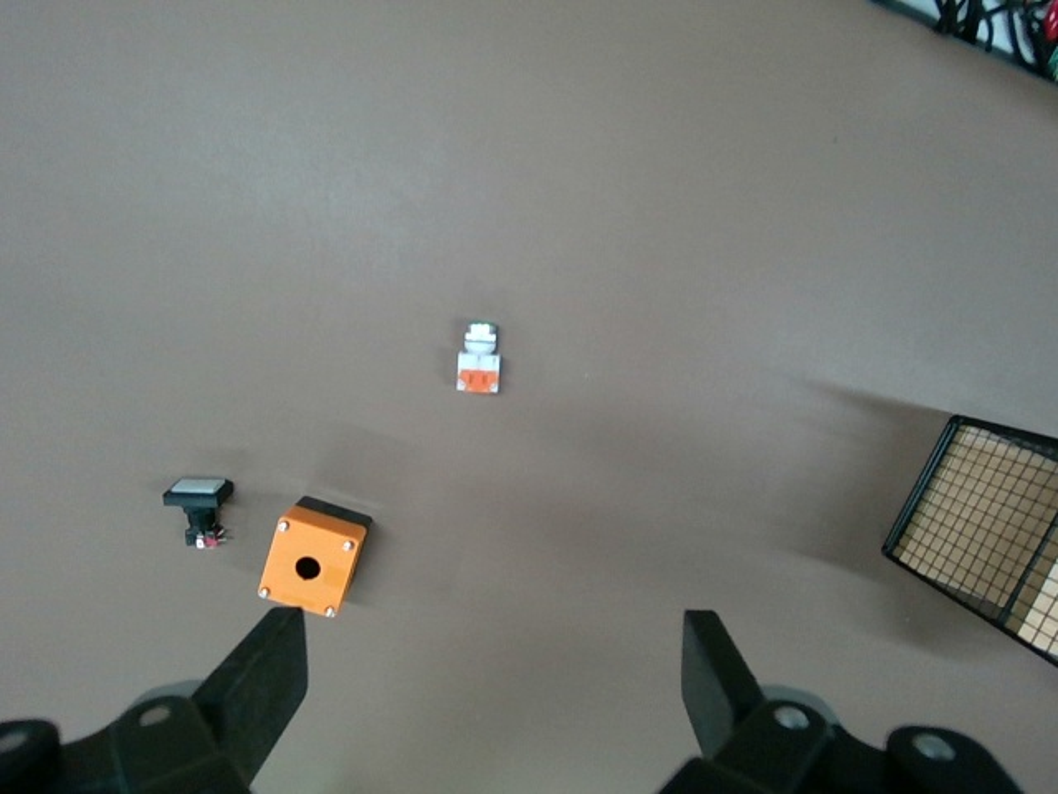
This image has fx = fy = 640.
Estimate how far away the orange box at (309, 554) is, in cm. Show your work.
Actual span ~ 7.4 cm
Opposite edges: (272, 543), (354, 569)
Apparent span = sqrt((354 - 272)**2 + (569 - 543)**2) = 86 px
Distance from the camera = focal length * actual span / apparent span = 640 * 7.4 / 86 = 55.1 cm
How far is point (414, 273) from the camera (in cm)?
58.3
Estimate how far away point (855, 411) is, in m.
0.627
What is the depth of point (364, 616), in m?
0.632
